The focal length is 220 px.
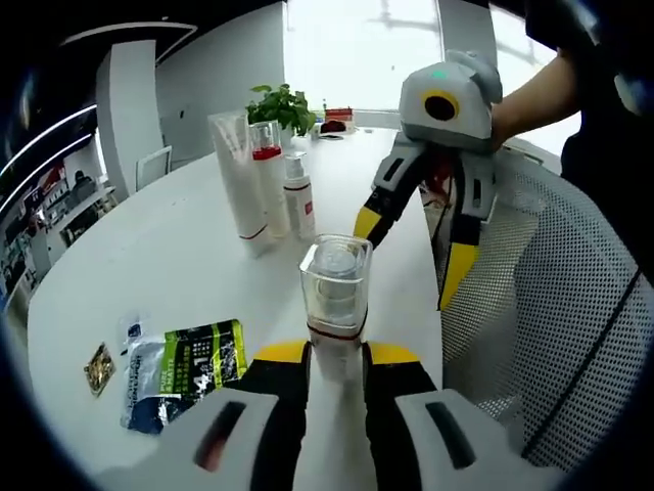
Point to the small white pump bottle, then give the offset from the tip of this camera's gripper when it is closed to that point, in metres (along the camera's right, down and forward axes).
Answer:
(298, 197), offset (-0.038, -0.108, 0.136)

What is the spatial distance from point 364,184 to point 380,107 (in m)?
2.101

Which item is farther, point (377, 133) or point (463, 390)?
point (377, 133)

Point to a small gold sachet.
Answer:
(99,368)

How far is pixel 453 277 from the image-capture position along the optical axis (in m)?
0.130

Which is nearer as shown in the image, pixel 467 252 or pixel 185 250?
pixel 467 252

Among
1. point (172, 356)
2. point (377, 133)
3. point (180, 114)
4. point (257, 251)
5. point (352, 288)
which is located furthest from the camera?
point (180, 114)

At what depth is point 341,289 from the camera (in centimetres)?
8.4

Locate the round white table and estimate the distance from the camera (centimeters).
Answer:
(174, 256), 29.1 centimeters

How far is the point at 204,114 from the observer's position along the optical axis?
224.7 cm

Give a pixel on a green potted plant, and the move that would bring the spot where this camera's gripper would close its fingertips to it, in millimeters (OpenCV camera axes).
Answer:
(281, 106), offset (-225, -671, 690)

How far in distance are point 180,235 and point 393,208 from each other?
38.3 cm

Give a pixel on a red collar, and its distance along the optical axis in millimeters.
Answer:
(267, 152), 248 millimeters

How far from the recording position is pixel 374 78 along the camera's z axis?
180.7cm

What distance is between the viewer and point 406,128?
0.160m

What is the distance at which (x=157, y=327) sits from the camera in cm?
18.0

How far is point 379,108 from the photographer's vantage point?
2.017 meters

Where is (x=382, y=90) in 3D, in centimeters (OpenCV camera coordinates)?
(55.1, -167.7, 187.4)

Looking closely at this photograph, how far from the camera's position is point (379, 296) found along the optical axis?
223 millimetres

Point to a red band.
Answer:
(335, 337)

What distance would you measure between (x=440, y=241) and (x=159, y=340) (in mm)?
395

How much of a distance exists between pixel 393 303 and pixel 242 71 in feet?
9.915

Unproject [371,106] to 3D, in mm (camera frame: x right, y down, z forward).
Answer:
(436, -1525, 2020)
